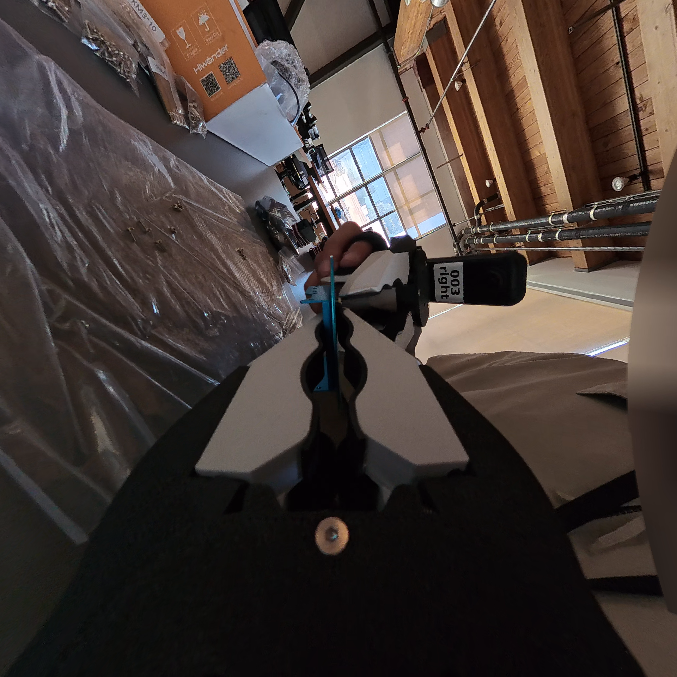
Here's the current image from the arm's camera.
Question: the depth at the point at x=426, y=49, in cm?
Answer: Close to 477.5 cm.

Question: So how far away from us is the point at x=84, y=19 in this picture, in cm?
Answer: 18.1 cm, roughly.

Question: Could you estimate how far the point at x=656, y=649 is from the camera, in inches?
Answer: I'd estimate 5.4 in.

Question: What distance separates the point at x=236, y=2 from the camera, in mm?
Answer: That's 498 mm.

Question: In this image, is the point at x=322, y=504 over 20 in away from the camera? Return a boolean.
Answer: false

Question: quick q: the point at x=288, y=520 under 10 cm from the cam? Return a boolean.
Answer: true

